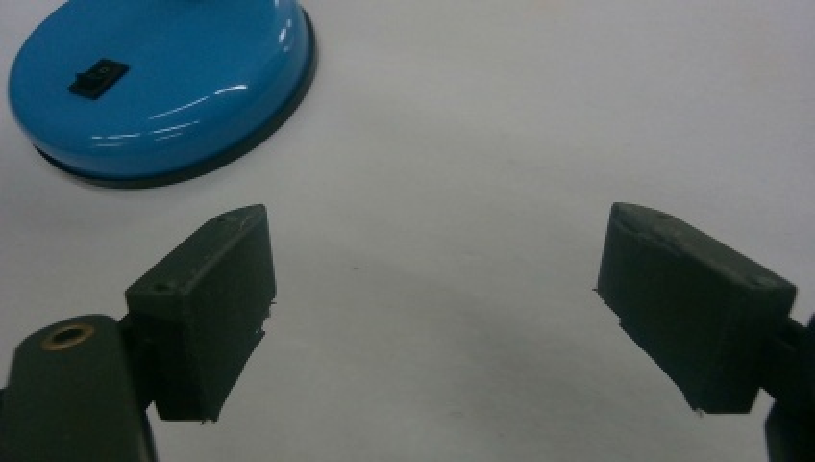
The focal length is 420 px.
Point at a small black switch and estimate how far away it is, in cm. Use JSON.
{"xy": [97, 79], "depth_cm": 17.7}
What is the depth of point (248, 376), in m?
0.136
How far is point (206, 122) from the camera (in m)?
0.170
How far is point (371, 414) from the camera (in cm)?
12.8
